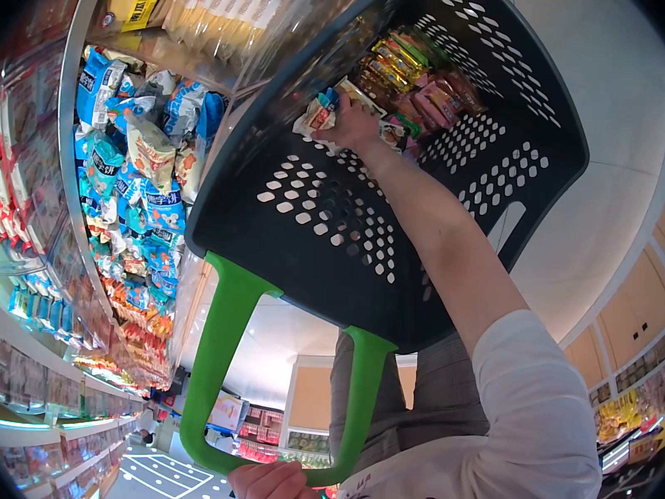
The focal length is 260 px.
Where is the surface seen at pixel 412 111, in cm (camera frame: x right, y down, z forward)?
(20.1, -35.2, 55.8)

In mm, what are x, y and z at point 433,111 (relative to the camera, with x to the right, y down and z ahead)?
(258, -355, 548)

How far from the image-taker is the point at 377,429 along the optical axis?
396mm

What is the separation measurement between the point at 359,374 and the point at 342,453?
11.9 centimetres

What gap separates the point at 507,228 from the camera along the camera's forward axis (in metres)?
0.33

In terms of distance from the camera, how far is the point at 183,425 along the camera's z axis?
0.17m

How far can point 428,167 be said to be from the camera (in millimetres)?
580

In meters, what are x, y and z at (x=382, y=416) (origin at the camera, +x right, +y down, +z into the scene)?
(0.097, 0.327, 0.415)

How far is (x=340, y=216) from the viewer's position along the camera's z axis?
1.398 feet

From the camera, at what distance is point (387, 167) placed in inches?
13.55

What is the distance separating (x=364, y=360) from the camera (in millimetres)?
330

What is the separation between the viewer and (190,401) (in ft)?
0.61

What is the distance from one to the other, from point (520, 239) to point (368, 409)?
0.33 metres

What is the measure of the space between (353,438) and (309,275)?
0.23 m

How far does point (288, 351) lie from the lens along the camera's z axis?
2.01 m

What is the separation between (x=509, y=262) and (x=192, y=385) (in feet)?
1.39

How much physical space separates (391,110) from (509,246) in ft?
1.30
